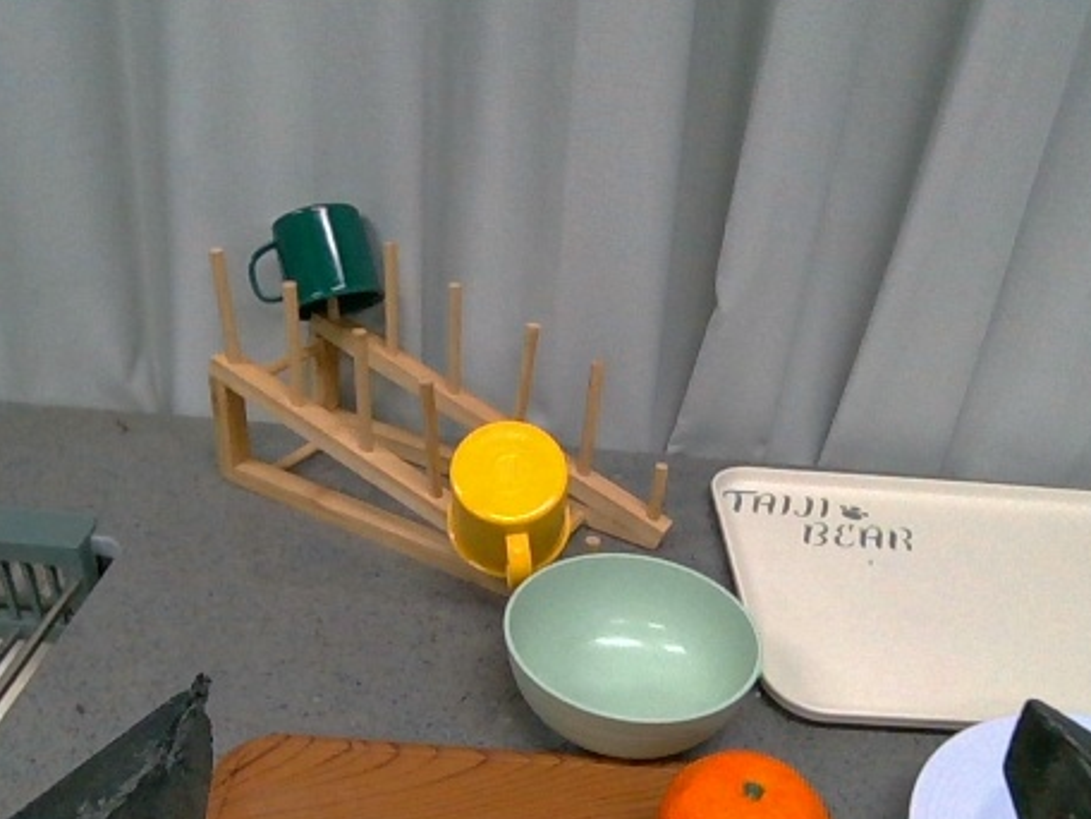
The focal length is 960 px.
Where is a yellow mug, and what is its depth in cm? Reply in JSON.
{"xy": [510, 496], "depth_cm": 53.3}
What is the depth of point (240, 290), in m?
0.747
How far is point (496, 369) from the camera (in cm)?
77.1
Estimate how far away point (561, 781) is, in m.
0.475
